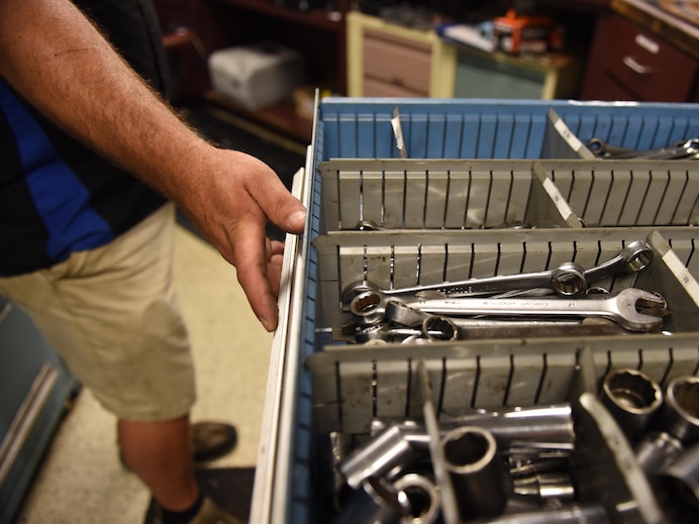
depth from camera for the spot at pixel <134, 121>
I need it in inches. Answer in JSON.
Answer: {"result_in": 21.4}
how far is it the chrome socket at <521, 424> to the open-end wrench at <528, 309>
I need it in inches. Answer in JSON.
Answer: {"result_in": 4.1}
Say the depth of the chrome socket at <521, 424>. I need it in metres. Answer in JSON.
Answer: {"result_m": 0.402}
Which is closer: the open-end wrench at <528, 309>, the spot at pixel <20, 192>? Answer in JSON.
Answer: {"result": "open-end wrench at <528, 309>"}
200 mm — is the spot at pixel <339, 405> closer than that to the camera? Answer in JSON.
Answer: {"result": false}
